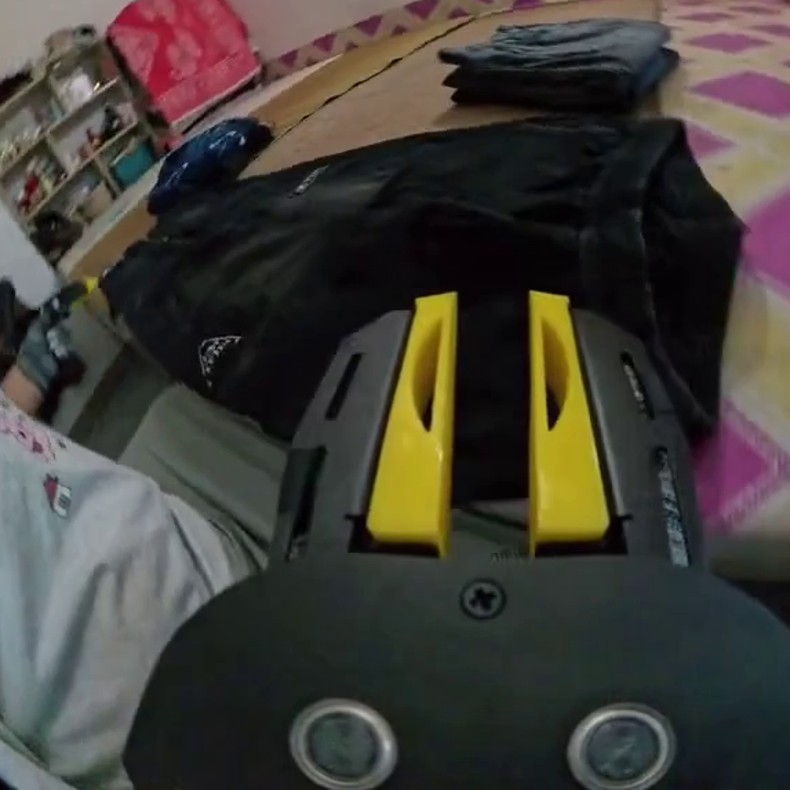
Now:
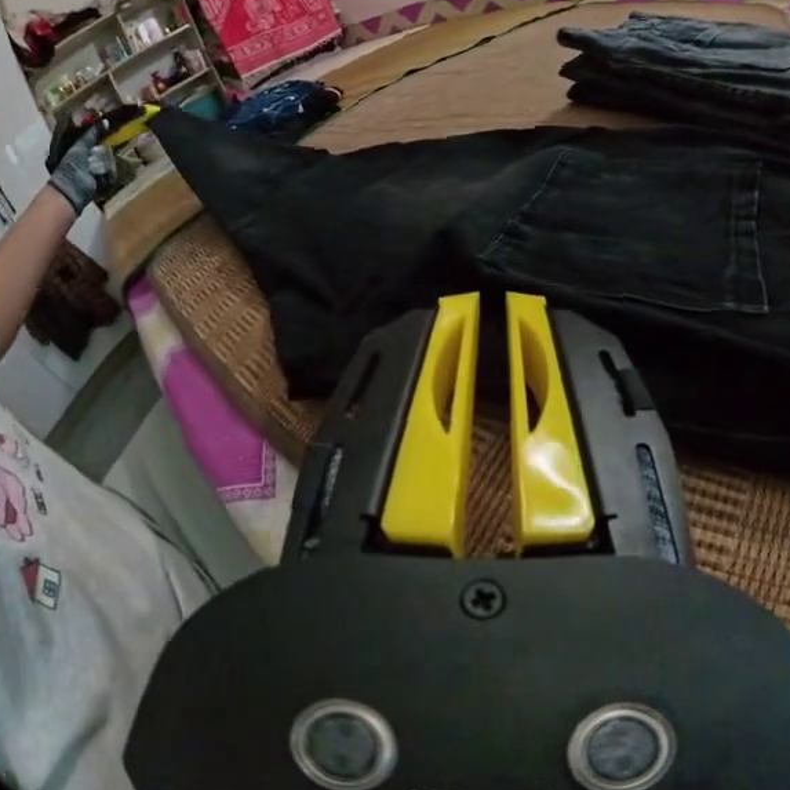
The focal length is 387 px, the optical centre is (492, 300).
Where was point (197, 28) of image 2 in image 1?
[126, 81]
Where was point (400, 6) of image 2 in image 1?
[314, 38]
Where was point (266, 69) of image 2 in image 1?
[194, 114]
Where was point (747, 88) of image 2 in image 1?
[563, 71]
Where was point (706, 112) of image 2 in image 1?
[541, 94]
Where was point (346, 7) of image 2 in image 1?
[264, 45]
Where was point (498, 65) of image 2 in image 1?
[401, 85]
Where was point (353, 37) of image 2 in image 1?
[272, 74]
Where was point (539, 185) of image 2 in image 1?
[422, 163]
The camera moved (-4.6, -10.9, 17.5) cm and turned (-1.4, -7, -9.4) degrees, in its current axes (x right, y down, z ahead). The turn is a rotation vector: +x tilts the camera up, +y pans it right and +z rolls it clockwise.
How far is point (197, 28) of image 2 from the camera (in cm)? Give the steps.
Same point in image 1: (126, 81)
Lens distortion: too large to triangulate
Depth ≈ 208.6 cm
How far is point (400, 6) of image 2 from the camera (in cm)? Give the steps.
Same point in image 1: (314, 38)
Lens distortion: too large to triangulate
Depth ≈ 245.7 cm
